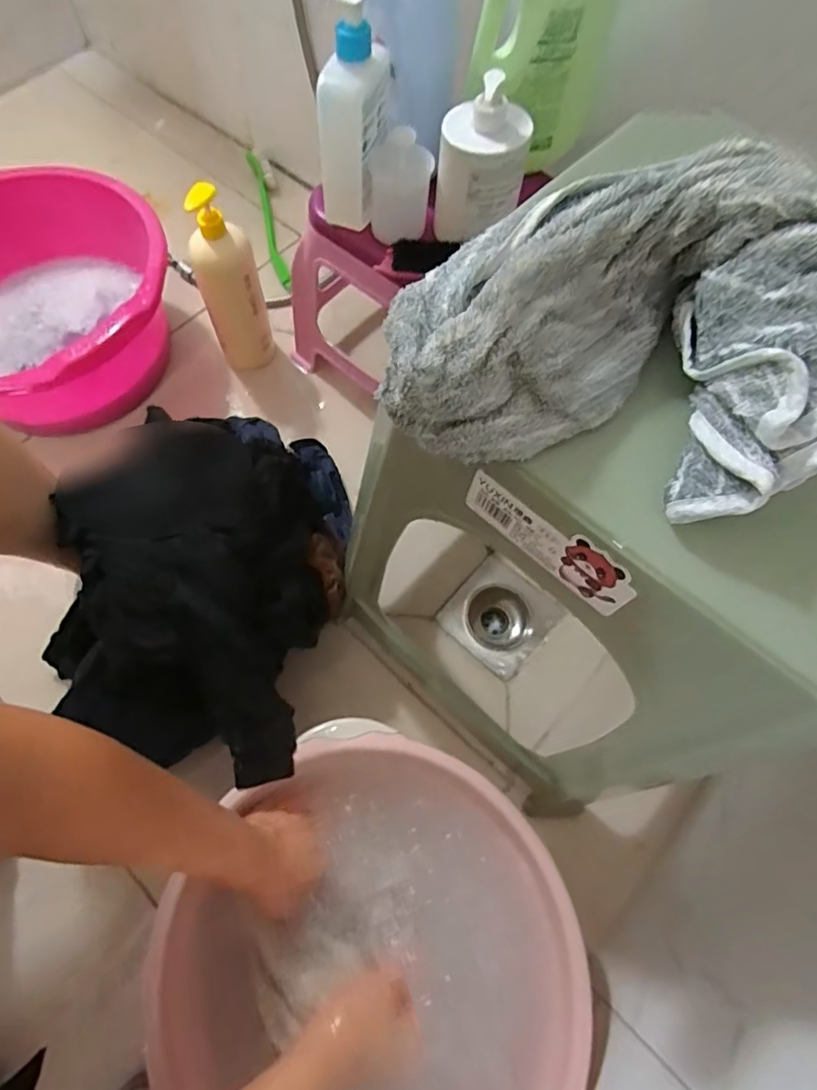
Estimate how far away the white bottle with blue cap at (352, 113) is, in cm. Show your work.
Edges: (360, 20), (349, 230)
Physical size: about 20.6 cm
Size in the image = sqrt((360 - 349)^2 + (230 - 20)^2) = 210 px
Focal length: about 560 px
Distance = focal length * physical size / size in the image = 560 * 20.6 / 210 = 54.9 cm
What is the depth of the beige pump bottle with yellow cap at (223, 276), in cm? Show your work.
Edges: (201, 181), (250, 371)
Physical size: about 26.7 cm
Size in the image = sqrt((250 - 201)^2 + (371 - 181)^2) = 196 px
Distance = focal length * physical size / size in the image = 560 * 26.7 / 196 = 76.3 cm
